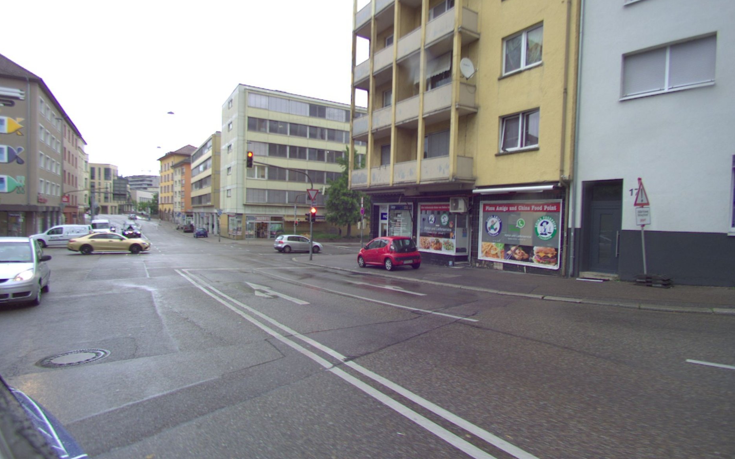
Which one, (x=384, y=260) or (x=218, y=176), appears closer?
(x=384, y=260)

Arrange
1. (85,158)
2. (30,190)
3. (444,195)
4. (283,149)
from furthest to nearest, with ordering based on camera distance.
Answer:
(85,158), (283,149), (30,190), (444,195)

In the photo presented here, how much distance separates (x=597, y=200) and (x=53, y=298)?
15.9 m

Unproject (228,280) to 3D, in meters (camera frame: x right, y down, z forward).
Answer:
(-4.80, 1.72, 13.47)

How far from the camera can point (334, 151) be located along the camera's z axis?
56257 mm

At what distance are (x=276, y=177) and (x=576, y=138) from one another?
144ft

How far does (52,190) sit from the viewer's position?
4594 centimetres

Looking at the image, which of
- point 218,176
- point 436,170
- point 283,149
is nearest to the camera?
point 436,170

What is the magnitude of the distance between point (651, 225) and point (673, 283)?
1.72 m

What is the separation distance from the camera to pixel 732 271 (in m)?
10.3

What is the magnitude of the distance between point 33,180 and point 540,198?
46.8 metres

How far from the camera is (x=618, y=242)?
12588 millimetres

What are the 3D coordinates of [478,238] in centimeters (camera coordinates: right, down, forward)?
(469, 35, 1687)

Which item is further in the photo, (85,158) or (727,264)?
(85,158)

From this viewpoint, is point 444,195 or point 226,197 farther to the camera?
point 226,197

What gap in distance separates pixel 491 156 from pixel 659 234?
248 inches

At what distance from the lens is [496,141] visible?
15.6 m

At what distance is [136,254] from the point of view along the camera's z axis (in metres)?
26.9

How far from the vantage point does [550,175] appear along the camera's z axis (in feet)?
44.9

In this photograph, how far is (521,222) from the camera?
49.8 feet

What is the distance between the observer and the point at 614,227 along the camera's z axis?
12.7 metres

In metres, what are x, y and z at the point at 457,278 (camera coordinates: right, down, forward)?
(3.18, 1.70, 14.07)

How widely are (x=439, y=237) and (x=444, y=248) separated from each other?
69.4 inches
